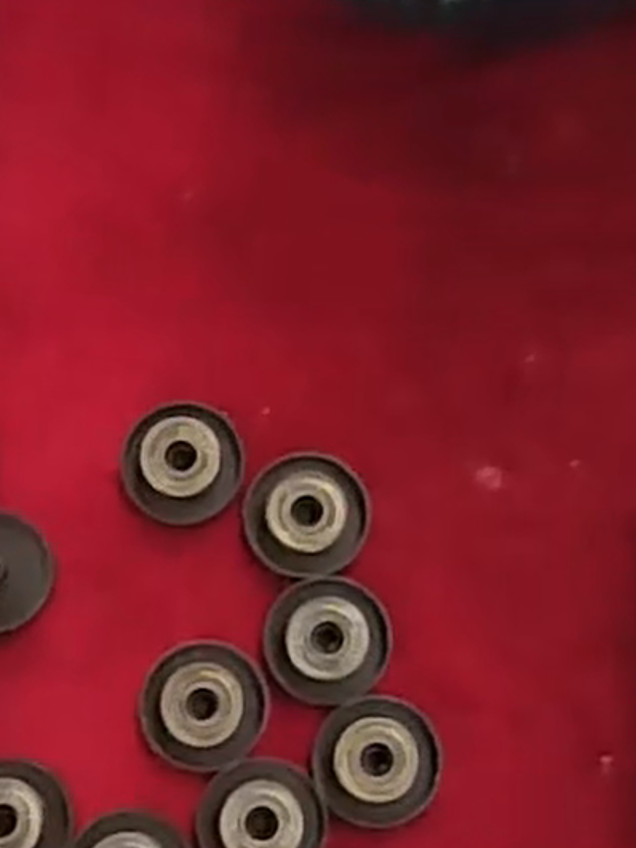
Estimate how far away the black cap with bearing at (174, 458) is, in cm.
34.4
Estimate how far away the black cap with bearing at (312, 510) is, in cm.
34.1
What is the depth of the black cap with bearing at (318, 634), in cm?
33.4
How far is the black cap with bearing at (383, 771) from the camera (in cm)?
32.8
